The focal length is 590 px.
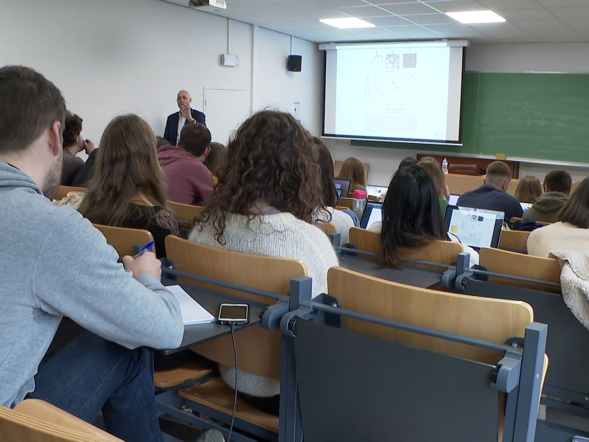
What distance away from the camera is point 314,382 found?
150cm

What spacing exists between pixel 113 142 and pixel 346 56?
720cm

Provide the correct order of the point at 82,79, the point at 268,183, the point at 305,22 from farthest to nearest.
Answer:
the point at 305,22
the point at 82,79
the point at 268,183

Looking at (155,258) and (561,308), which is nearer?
(155,258)

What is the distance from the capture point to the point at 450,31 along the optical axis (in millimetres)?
7964

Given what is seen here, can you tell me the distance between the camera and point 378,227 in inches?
106

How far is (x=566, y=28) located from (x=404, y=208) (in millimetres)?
6132

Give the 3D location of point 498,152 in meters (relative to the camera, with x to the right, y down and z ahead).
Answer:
(3.03, -1.02, 8.91)

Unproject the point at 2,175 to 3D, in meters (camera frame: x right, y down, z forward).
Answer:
(-0.55, -0.09, 1.10)

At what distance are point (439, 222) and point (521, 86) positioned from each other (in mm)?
7005

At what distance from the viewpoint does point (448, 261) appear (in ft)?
7.81

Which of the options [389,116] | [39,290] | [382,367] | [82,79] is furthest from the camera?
[389,116]

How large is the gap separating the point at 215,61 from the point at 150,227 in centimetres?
550

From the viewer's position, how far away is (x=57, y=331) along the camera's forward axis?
1778 mm

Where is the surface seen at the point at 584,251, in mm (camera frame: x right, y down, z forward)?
(1094, 116, 2262)

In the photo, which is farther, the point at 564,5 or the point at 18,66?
the point at 564,5

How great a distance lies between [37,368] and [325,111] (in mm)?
8931

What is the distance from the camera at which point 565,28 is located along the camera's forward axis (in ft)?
24.1

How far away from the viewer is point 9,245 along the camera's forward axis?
41.9 inches

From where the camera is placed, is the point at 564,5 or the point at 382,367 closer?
the point at 382,367

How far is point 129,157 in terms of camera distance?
2.72m

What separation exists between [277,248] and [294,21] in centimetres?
638

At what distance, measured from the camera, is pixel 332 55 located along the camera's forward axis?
9567 mm
